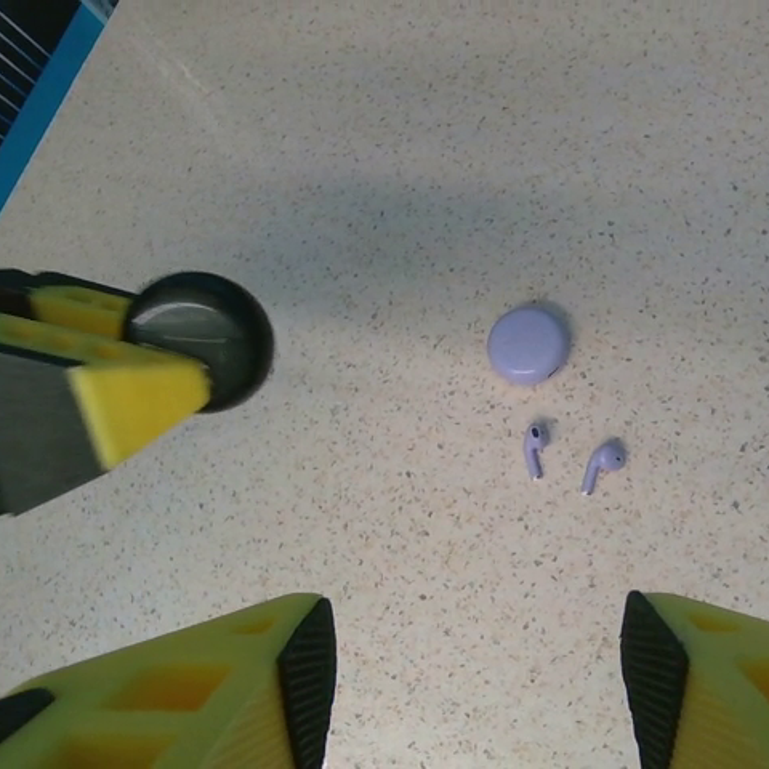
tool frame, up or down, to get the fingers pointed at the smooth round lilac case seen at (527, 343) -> down
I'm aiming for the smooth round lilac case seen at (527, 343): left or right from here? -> right
